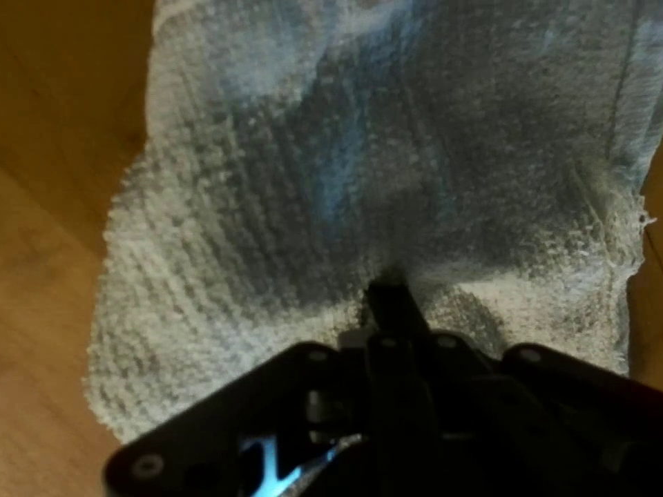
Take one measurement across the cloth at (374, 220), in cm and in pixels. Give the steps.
Physical span: about 18.4 cm
Edge pixels: (109, 220), (647, 220)
Span in pixels = 647 - 109 = 538 px
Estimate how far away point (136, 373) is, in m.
0.153
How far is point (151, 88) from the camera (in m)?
0.138
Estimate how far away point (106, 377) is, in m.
0.152
